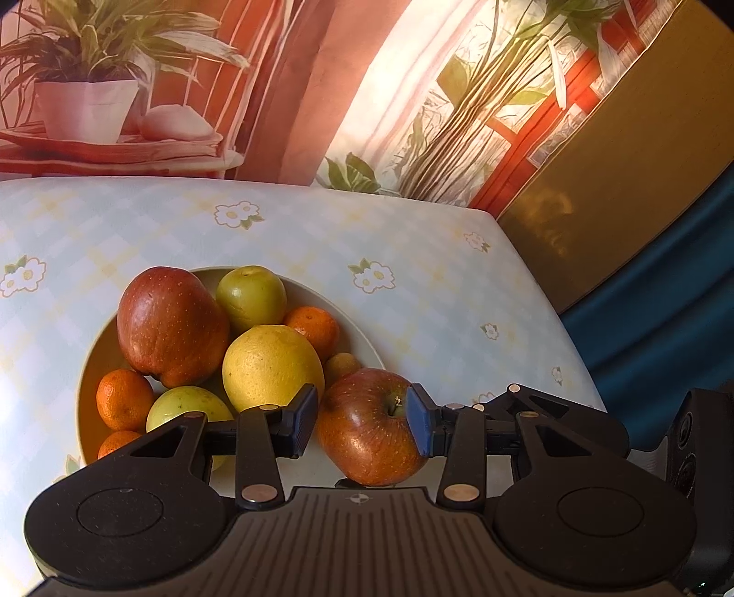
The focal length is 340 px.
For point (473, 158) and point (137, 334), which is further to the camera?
point (473, 158)

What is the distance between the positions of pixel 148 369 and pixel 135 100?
1.022 feet

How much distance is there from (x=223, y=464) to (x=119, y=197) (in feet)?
0.806

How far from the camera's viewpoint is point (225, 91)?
30.0 centimetres

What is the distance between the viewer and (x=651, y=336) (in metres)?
0.517

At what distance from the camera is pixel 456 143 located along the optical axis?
0.465 m

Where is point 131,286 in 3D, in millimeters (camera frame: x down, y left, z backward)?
(-12, 120, -150)

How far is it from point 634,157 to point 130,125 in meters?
0.796

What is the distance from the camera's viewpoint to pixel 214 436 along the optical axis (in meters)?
0.089

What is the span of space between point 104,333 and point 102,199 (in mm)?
160

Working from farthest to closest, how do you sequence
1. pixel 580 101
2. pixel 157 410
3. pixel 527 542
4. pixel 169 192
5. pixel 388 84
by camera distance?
pixel 580 101 > pixel 388 84 > pixel 169 192 > pixel 157 410 > pixel 527 542

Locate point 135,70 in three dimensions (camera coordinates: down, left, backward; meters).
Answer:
(-0.248, 0.233, -0.230)

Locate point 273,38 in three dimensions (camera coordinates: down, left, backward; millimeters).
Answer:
(-281, 90, -263)

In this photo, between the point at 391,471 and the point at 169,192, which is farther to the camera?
the point at 169,192

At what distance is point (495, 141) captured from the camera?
46.7 cm

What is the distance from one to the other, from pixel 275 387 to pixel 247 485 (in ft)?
0.322

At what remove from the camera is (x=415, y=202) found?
17.14 inches

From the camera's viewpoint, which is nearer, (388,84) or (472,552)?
(472,552)

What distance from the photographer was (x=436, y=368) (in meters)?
0.283

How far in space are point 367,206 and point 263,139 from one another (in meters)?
0.163

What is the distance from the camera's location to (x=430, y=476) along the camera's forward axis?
216 mm

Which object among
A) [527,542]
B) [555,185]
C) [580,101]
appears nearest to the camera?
[527,542]

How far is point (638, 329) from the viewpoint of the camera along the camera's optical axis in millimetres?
550
